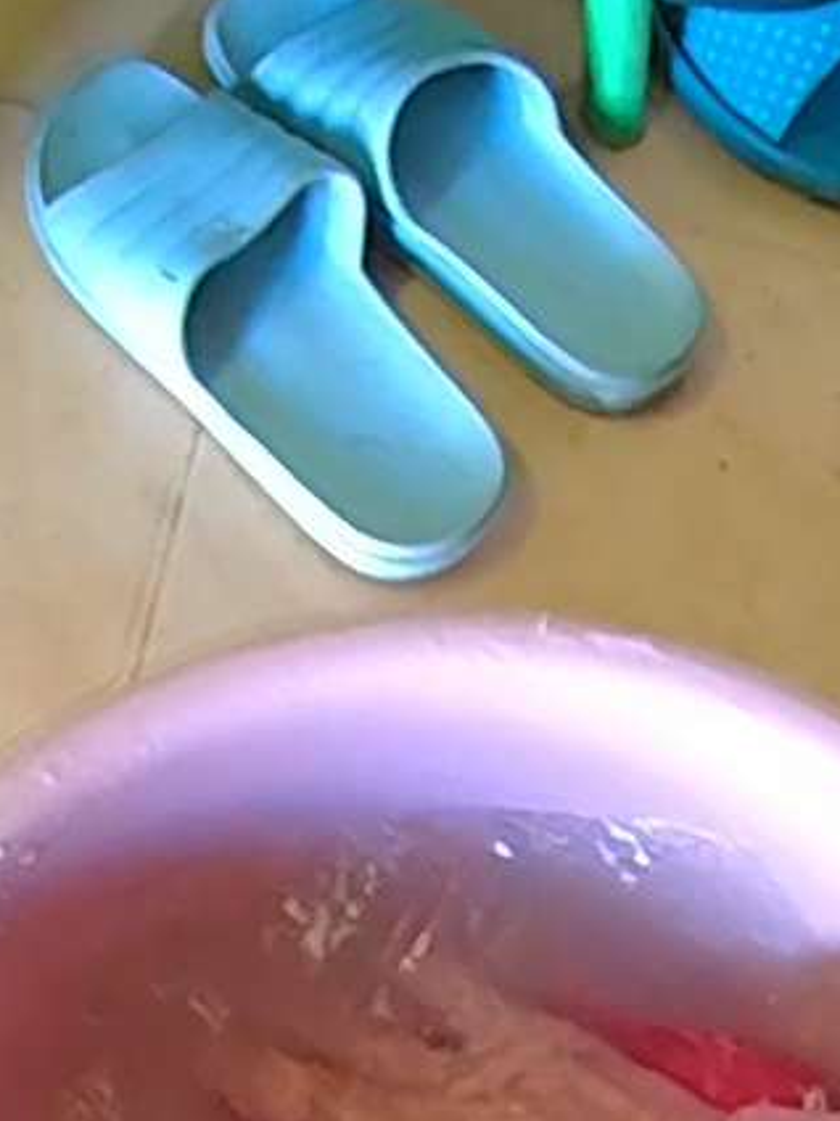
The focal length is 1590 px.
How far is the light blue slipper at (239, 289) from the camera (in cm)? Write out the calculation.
Edge pixels: (63, 90), (493, 517)
Actual size across the view ≈ 21.6 cm
Apparent size = sqrt((493 - 63)^2 + (517 - 90)^2) = 606 px
Distance from the camera = focal length * actual size / apparent size = 1590 * 21.6 / 606 = 56.7 cm
